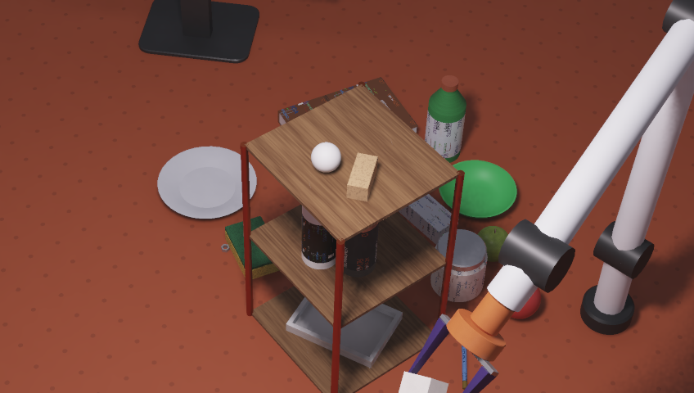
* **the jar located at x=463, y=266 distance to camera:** 2.25 meters
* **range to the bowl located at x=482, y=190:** 2.49 meters
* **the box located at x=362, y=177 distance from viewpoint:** 1.92 meters
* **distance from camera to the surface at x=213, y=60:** 2.71 meters
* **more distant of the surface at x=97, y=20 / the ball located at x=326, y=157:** the surface at x=97, y=20
